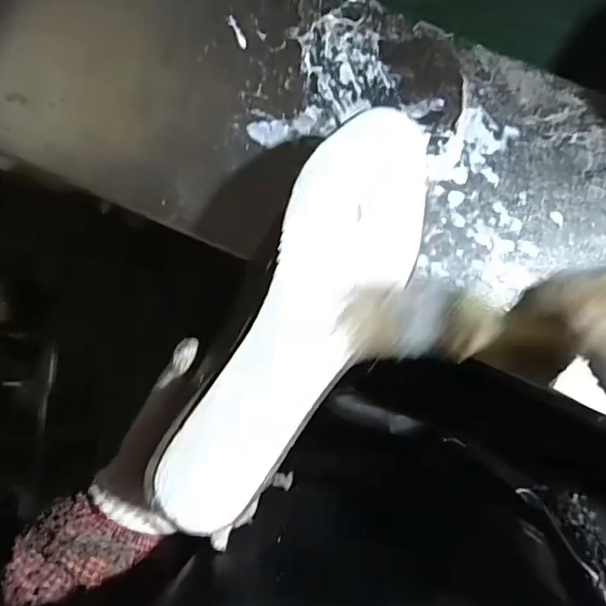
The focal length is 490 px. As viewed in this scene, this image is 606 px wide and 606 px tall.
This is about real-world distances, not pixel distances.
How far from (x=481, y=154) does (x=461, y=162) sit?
0.016 meters

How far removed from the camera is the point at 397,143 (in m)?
0.296

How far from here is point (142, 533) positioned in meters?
0.308

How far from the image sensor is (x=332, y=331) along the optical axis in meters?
0.264

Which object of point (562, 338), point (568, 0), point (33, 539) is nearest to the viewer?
point (562, 338)

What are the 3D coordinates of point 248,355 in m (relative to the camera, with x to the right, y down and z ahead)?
(-0.029, 0.029, 0.261)

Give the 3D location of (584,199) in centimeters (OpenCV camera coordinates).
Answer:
(19.9, -7.3, 34.9)

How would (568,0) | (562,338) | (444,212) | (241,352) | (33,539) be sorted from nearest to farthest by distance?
(562,338), (241,352), (33,539), (444,212), (568,0)

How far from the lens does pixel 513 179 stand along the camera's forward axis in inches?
13.86

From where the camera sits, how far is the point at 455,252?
0.342 metres

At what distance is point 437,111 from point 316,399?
23.4cm

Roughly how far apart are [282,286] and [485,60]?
0.249 m

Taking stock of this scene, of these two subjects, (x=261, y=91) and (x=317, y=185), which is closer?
(x=317, y=185)

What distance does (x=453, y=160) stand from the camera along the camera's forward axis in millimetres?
354

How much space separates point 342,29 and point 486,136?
0.134 metres

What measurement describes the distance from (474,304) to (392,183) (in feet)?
0.288

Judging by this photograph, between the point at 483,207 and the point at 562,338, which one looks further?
the point at 483,207

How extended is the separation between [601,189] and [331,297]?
0.750 ft

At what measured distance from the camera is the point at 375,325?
0.262 m

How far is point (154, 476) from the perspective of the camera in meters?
0.252

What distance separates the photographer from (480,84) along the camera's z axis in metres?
0.367

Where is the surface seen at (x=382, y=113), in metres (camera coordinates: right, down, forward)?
(0.048, -0.114, 0.299)
